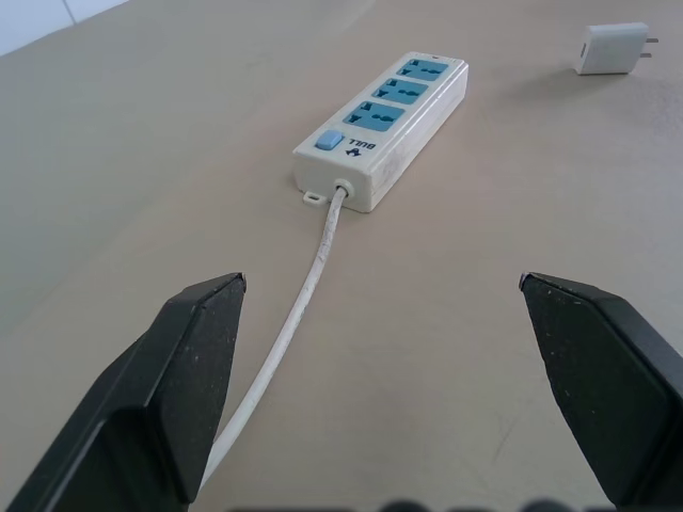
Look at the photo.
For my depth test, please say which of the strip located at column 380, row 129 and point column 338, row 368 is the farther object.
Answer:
The strip located at column 380, row 129 lies farther out.
